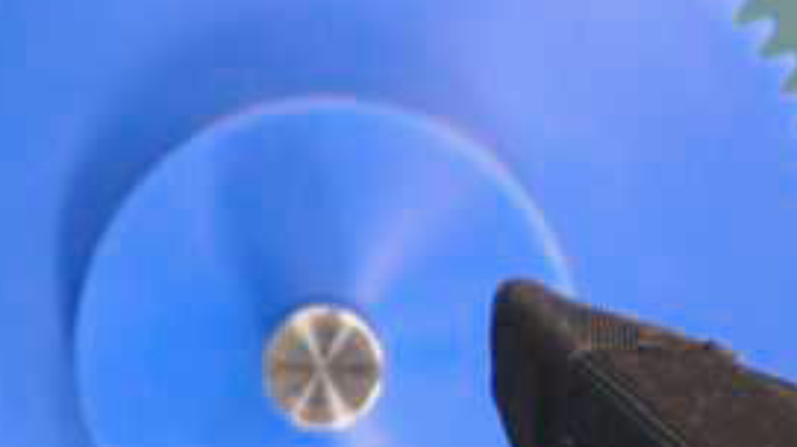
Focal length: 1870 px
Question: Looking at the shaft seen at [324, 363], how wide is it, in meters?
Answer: 0.012 meters.

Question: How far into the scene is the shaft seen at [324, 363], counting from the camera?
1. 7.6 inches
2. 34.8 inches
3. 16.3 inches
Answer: 1

